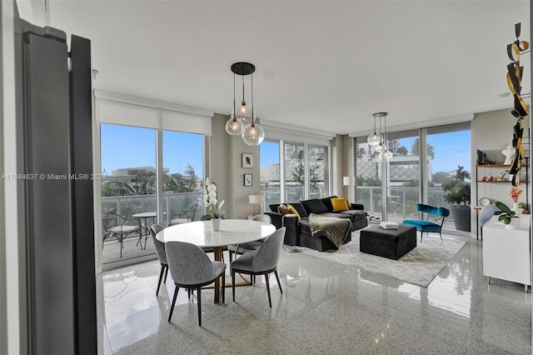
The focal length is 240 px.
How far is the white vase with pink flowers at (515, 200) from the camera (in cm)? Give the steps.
Edge pixels: (515, 186), (516, 215)
Actual size ≈ 37.4 cm
Apparent size = √((516 − 515)² + (215 − 186)²) = 29 px
Distance = focal length × actual size / apparent size = 240 × 37.4 / 29 = 309.5 cm
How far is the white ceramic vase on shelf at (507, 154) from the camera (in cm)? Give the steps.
Edge pixels: (508, 144), (508, 164)
Actual size ≈ 37.7 cm
Apparent size = 164 − 144 = 20 px
Distance = focal length × actual size / apparent size = 240 × 37.7 / 20 = 452.4 cm
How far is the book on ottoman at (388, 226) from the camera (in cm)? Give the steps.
Edge pixels: (379, 224), (399, 226)
Actual size ≈ 35.2 cm
Apparent size = √((399 − 379)² + (226 − 224)²) = 20 px
Distance = focal length × actual size / apparent size = 240 × 35.2 / 20 = 422.4 cm
